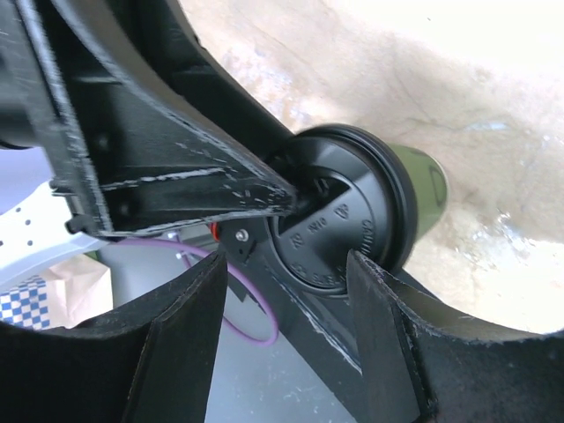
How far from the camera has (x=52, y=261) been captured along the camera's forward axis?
31.7 centimetres

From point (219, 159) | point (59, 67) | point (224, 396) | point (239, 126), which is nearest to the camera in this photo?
point (59, 67)

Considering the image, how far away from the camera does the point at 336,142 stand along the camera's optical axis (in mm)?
157

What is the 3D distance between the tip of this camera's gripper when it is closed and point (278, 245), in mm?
34

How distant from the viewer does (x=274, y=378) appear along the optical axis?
0.39 metres

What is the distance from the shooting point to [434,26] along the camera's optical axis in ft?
0.75

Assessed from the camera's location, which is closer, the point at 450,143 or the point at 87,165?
the point at 87,165

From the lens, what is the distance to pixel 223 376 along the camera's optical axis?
1.516ft

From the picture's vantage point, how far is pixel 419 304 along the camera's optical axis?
8.6 centimetres

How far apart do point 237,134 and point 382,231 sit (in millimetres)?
97

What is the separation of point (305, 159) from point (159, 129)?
2.67 inches

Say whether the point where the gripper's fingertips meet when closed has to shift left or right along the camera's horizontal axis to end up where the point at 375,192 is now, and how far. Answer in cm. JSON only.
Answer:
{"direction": "right", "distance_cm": 3.8}

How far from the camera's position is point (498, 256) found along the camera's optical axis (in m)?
0.23

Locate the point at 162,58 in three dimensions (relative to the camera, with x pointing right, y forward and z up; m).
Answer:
(-0.063, 0.170, 0.079)

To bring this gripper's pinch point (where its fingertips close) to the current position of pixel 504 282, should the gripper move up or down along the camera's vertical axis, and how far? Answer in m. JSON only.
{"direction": "down", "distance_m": 0.025}

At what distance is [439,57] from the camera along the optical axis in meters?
0.23

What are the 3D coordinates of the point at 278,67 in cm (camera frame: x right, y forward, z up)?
(-0.9, 32.2, 13.9)

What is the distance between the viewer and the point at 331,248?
0.16 metres

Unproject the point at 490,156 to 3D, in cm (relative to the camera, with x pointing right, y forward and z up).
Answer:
(12.9, 22.0, 3.9)

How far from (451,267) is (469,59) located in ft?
0.46

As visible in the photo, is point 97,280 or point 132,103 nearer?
point 132,103

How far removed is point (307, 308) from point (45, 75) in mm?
286

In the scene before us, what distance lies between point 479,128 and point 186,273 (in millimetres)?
205

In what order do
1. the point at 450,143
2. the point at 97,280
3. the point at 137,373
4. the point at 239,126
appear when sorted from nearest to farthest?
the point at 137,373, the point at 239,126, the point at 450,143, the point at 97,280

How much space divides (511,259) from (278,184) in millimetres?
171

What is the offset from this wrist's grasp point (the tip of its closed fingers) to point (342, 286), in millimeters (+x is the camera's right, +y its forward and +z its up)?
(27, 15, -15)

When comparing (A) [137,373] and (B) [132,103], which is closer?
(A) [137,373]
